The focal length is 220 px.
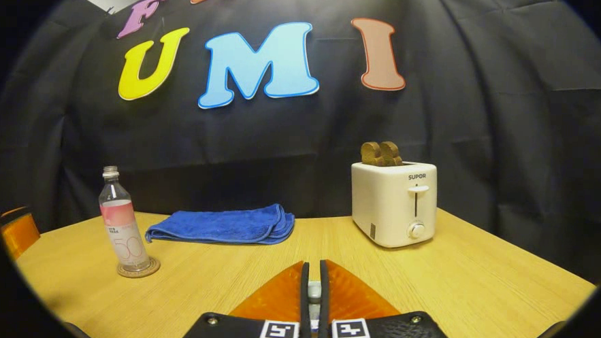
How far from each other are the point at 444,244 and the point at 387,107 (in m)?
0.442

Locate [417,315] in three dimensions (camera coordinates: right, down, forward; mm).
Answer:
(46, 67, 58)

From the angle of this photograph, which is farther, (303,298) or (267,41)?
(267,41)

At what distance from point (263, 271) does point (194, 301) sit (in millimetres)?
132

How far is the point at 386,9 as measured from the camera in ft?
1.827

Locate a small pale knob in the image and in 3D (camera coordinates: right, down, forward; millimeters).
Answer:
(314,292), at (7, 73, 97)

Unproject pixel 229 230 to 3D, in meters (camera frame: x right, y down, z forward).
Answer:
(-0.157, 0.155, 0.448)

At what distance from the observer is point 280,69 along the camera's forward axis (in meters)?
0.558

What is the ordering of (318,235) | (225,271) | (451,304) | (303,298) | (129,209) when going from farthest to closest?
(318,235) > (225,271) > (129,209) > (451,304) > (303,298)

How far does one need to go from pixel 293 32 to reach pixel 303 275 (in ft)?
2.337

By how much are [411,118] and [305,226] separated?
18.15 inches

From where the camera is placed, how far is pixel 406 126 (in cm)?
57.4

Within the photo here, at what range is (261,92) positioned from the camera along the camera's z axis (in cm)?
56.1

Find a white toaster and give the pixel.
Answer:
(394, 204)

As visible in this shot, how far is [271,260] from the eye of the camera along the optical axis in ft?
1.160

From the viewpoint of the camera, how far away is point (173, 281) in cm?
25.7

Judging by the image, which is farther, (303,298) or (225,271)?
(225,271)

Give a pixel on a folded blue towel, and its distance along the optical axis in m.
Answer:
(222, 226), 0.473 m

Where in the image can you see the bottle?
[122, 224]

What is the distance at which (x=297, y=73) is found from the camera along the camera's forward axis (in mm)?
558

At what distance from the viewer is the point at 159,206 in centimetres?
60.6
